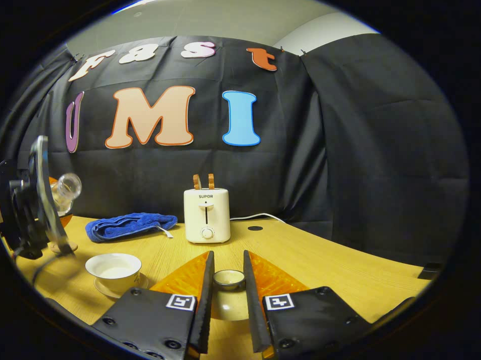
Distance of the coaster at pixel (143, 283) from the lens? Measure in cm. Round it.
About 18 cm.
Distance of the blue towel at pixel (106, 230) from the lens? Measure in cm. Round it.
About 36 cm.
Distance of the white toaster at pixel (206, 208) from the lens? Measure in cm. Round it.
About 43 cm.
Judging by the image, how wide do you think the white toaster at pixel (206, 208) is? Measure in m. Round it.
About 0.13 m.
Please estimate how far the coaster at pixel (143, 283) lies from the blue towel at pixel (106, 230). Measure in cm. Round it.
About 30 cm.
